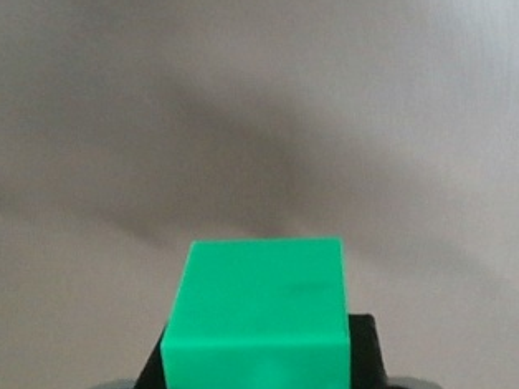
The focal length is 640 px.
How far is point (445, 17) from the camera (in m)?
0.191
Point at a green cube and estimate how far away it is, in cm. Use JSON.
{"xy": [255, 340], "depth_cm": 11.9}
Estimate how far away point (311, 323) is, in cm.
12.3
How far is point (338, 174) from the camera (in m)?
0.206
